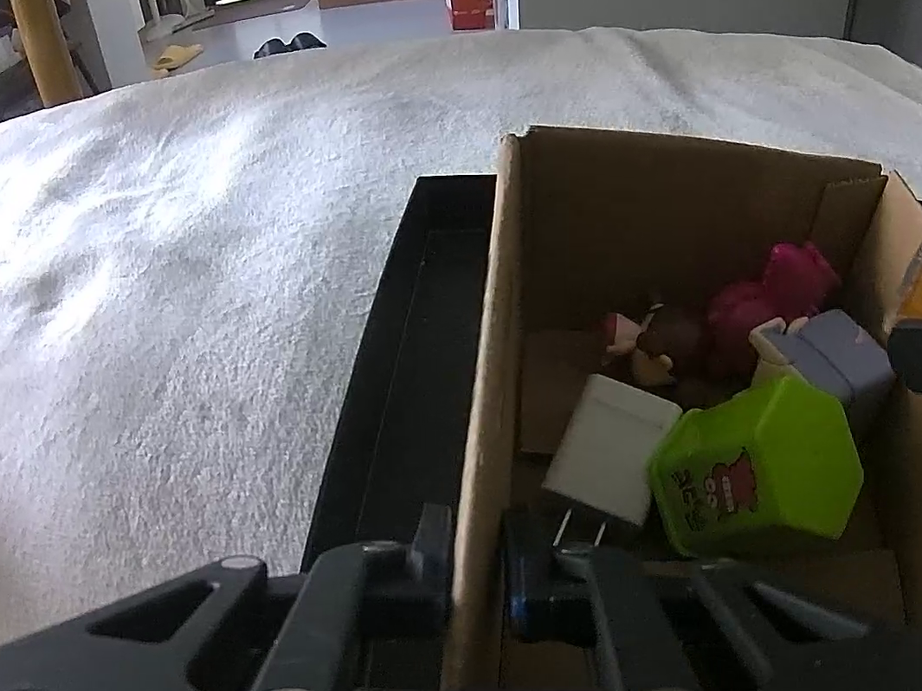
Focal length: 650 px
**To slide the grey block @ x=833, y=359 away from the white plug charger, which way should I push it, right or left, from the camera's view?**
Right.

**Using the usual image convention with the origin at the top-left corner, which has a greater row index: the pink toy or the white plug charger?**
The white plug charger.

**Which of the white plug charger or the pink toy would a right-to-left scan of the image pass over first?**
The pink toy.

**On which side should I place a label so it stays clear of the grey block @ x=833, y=359, right or left?**
Left.

**Would turning the camera to the right make the pink toy drift toward the edge of the frame?**
No.

